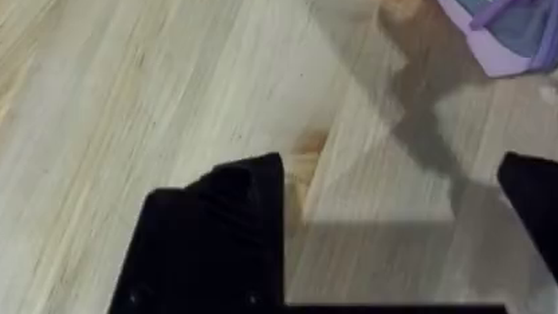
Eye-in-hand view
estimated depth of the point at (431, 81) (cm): 31.8
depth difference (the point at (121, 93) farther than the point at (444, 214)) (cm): 4.7
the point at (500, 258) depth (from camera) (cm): 29.1
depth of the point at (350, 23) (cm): 33.4
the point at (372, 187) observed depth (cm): 30.9
